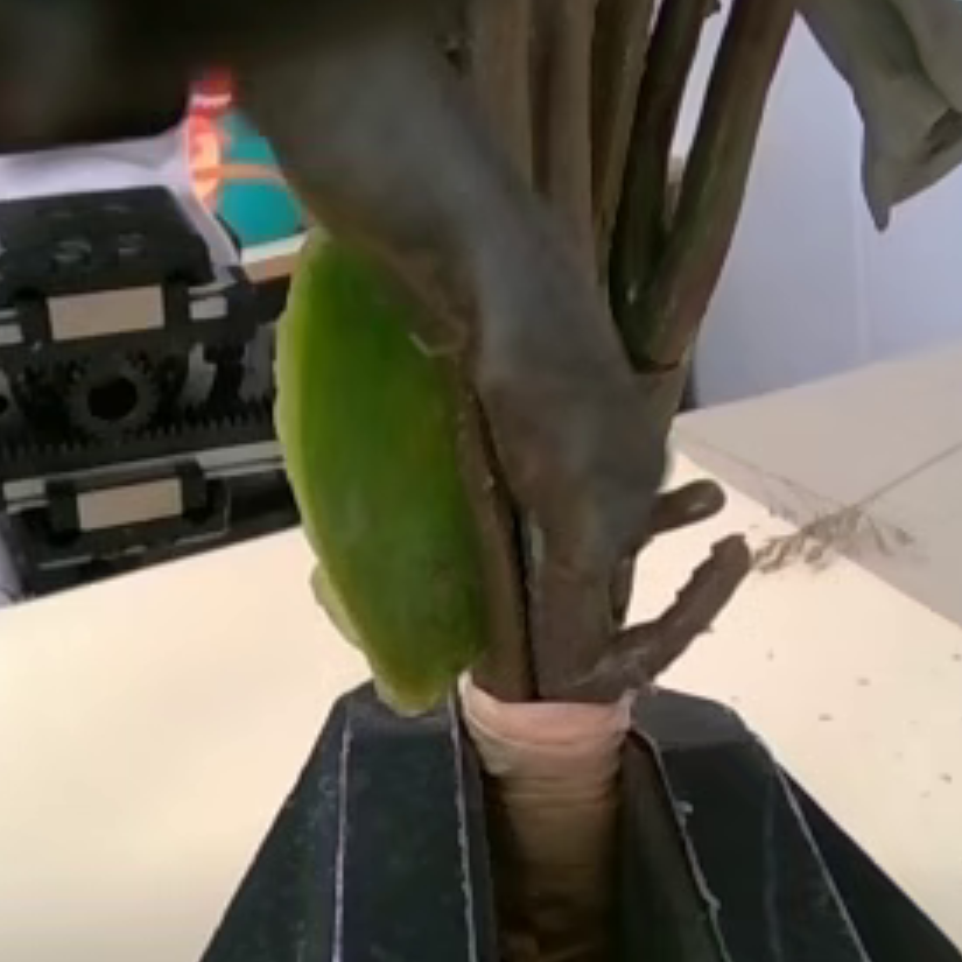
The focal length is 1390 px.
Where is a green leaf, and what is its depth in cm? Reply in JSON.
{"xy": [369, 407], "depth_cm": 7.0}
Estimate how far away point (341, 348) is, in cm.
6.9
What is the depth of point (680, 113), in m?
0.076
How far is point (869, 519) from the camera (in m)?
0.610
